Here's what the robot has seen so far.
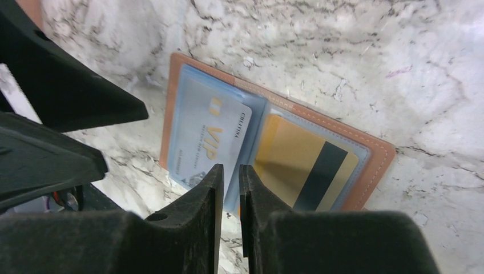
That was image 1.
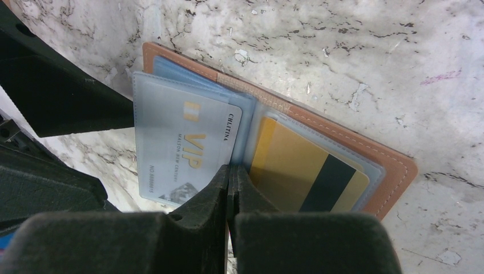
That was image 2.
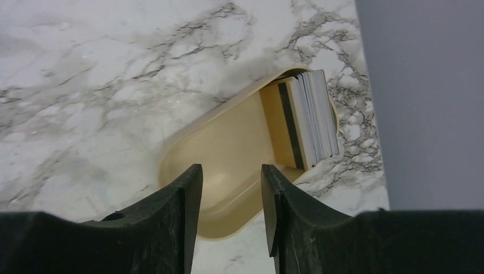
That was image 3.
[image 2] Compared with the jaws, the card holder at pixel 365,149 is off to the right.
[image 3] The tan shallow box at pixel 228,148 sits 258 mm from the camera.
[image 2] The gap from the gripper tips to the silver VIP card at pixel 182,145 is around 33 mm.
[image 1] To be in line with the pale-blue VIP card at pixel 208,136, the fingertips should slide 18 mm to the left.
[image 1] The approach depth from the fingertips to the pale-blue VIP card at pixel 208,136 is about 32 mm.
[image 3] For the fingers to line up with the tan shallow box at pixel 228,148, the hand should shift 8 mm to the left.
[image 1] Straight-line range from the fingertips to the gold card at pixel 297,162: 39 mm.
